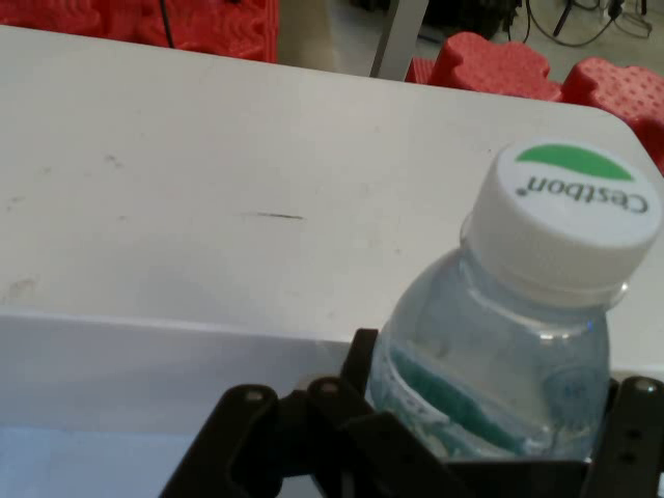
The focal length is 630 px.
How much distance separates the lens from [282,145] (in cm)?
41.8

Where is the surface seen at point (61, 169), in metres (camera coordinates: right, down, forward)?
(-0.155, -0.045, 0.362)

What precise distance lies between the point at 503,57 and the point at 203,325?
54.7 centimetres

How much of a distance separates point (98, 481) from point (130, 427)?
0.023m

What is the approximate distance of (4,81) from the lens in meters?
0.404

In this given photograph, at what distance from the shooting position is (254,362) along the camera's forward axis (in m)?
0.227

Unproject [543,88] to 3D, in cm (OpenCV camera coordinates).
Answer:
(21.3, -16.2, 64.0)

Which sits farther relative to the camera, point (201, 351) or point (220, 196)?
point (220, 196)

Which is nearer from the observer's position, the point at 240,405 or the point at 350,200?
the point at 240,405

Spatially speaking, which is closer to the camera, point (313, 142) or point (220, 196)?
point (220, 196)

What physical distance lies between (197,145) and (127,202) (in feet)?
0.221

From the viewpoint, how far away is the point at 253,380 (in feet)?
0.773

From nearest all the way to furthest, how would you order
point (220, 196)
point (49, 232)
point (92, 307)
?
point (92, 307) → point (49, 232) → point (220, 196)

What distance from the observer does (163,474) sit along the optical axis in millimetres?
257

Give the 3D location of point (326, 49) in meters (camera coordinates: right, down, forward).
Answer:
(-0.016, -0.501, 1.582)

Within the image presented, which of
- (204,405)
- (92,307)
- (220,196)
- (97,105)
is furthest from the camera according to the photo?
(97,105)

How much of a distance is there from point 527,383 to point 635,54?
2.104 m

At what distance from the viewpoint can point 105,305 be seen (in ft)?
1.008

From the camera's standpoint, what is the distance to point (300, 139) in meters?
0.426

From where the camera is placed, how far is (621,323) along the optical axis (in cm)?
37.1

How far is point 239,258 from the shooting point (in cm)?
34.5

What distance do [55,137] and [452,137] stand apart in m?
0.269

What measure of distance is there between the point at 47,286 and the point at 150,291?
0.158 ft
